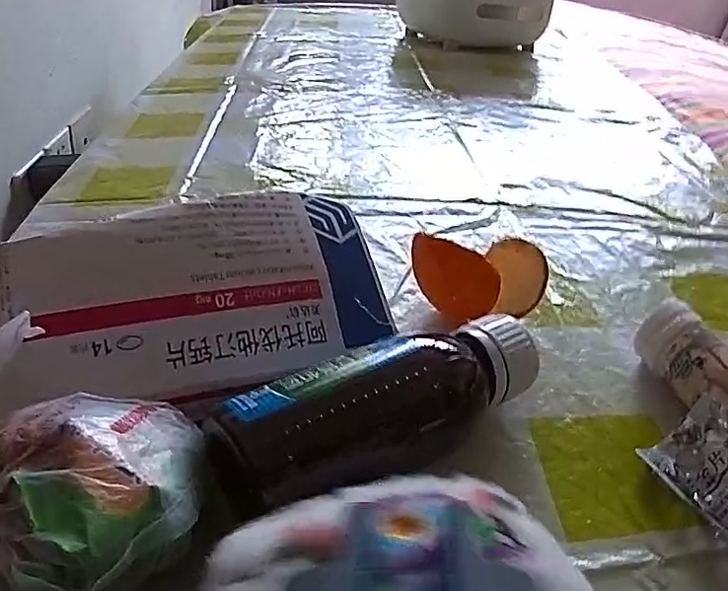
**What is the depth separation between point (73, 338) and point (208, 171), the farther of the two? A rough figure will do. Don't use digits.**
Two hundred fifteen millimetres.

**I'm trying to figure out if point (712, 243) or point (351, 75) is closer to the camera. Which?**
Point (712, 243).

**Camera distance of point (722, 59)? A rough figure will do. Don't use digits.**
One thousand eighty-eight millimetres.

**does point (87, 547) exceed 90 millimetres in distance from the camera**
Yes.

